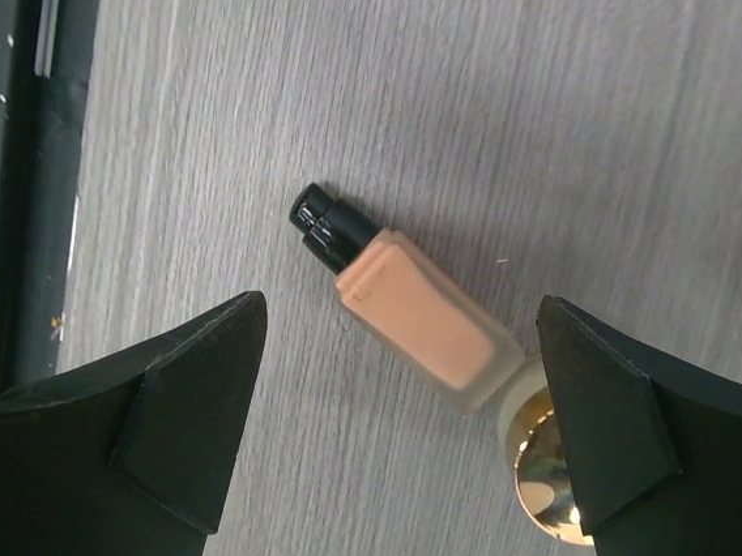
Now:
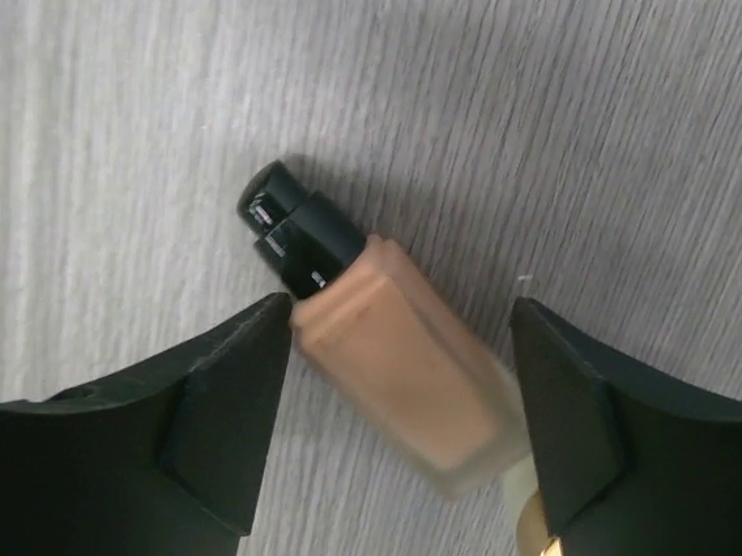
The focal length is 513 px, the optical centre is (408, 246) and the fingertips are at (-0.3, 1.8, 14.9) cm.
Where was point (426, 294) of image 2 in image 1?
[426, 260]
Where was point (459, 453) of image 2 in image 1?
[467, 373]
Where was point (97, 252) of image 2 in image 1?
[193, 252]
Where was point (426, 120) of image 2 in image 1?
[423, 149]
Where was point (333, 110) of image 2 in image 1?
[359, 145]
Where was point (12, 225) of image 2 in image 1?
[136, 235]
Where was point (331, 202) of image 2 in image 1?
[355, 207]
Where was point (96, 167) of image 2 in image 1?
[196, 191]
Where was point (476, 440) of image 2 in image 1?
[479, 362]
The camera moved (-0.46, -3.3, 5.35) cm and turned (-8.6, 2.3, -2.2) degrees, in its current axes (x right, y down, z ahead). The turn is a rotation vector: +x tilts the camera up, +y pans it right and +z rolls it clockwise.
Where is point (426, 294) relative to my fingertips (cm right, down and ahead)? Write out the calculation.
Match in image 1: (426, 260)
Lens distortion: small
Without the rotation = (426, 260) rotated by (8.6, -2.3, 2.2) degrees = (406, 183)
Parallax in y = 183 - 294 = -111 px
Pixels from centre = 183 - 246 = -63 px
Depth = (focal length * move down - pixels from centre * move ahead) / parallax = (513 * (-3.3) - (-63) * 5.35) / (-111) = (-1692.9 - (-337.05)) / (-111) = -1355.85 / (-111) = 12.2 cm
Right of the camera = (x - centre x) * depth / focal length = (426 - 408) * 12.2 / 513 = 0.4 cm
Down from the camera = (y - centre y) * depth / focal length = (294 - 246) * 12.2 / 513 = 1.1 cm
Offset = (right, down, depth) - fingertips = (0.4, 1.1, 12.2) - (-0.3, 1.8, 14.9) = (0.7, -0.7, -2.7) cm
Is that point where the fingertips would close? no
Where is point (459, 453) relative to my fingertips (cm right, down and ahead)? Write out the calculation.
Match in image 1: (467, 373)
Lens distortion: small
Without the rotation = (467, 373) rotated by (8.6, -2.3, 2.2) degrees = (442, 295)
Parallax in y = 295 - 453 = -158 px
Pixels from centre = 295 - 246 = 49 px
Depth = (focal length * move down - pixels from centre * move ahead) / parallax = (513 * (-3.3) - 49 * 5.35) / (-158) = (-1692.9 - 262.15) / (-158) = -1955.05 / (-158) = 12.4 cm
Right of the camera = (x - centre x) * depth / focal length = (459 - 408) * 12.4 / 513 = 1.2 cm
Down from the camera = (y - centre y) * depth / focal length = (453 - 246) * 12.4 / 513 = 5.0 cm
Offset = (right, down, depth) - fingertips = (1.2, 5.0, 12.4) - (-0.3, 1.8, 14.9) = (1.5, 3.2, -2.5) cm
Is that point where the fingertips would close? maybe
